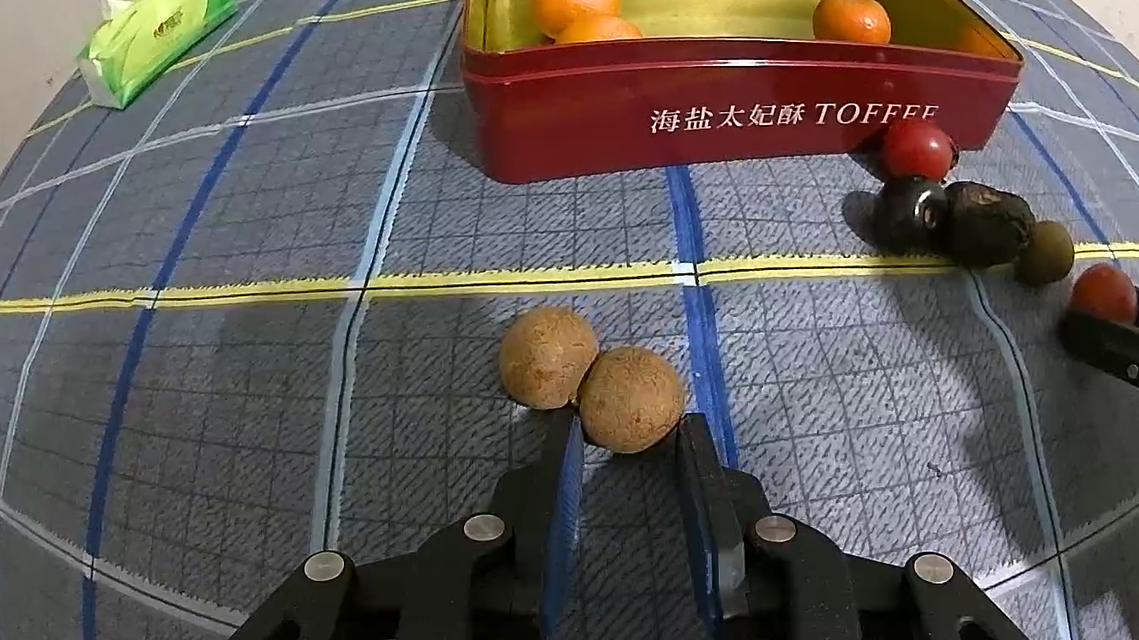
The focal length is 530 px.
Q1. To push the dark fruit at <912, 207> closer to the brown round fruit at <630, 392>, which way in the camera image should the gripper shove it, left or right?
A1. Left

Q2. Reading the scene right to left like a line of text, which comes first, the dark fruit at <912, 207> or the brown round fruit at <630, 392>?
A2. The dark fruit

